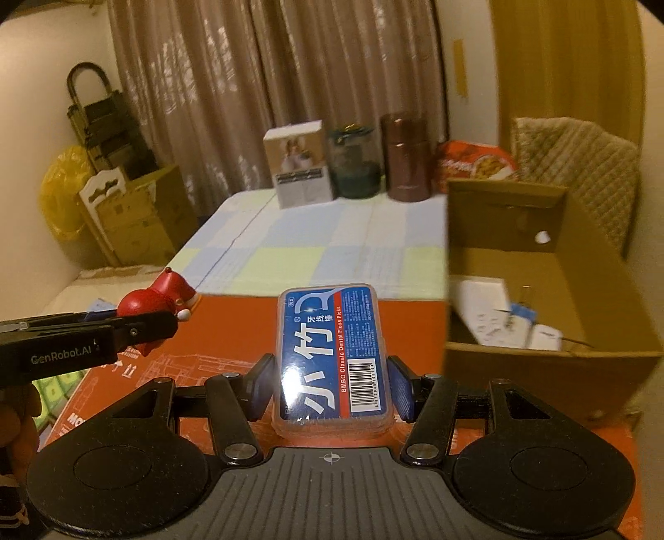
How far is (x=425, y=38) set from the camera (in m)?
1.062

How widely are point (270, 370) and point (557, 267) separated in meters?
0.508

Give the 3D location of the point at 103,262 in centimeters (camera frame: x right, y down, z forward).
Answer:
(-124.5, -14.0, 137.5)

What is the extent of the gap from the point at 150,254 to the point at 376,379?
1.427 meters

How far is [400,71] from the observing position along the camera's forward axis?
1194mm

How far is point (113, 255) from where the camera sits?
130.0 centimetres

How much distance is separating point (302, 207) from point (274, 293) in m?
0.306

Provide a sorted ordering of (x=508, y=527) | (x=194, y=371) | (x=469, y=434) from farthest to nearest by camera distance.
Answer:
(x=194, y=371), (x=469, y=434), (x=508, y=527)

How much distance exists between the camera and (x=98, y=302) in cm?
87.4

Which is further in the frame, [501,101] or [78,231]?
[78,231]

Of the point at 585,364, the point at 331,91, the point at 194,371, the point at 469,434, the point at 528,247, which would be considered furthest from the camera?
the point at 331,91

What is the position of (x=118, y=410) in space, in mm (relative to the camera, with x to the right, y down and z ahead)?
(-56, 32, 63)

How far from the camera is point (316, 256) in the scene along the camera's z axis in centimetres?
56.5

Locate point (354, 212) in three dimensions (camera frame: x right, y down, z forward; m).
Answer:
(0.053, -0.168, 0.676)

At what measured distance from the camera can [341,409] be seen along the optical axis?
0.386ft

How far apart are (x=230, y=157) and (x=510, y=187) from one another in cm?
166.3

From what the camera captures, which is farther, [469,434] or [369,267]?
[369,267]

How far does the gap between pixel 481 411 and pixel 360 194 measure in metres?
0.681

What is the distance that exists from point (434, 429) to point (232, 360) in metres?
0.382

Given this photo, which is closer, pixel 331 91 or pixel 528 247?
pixel 528 247

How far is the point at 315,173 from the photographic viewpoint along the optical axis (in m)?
0.687

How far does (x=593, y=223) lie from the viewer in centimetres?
29.3

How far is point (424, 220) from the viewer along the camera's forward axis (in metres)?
0.603
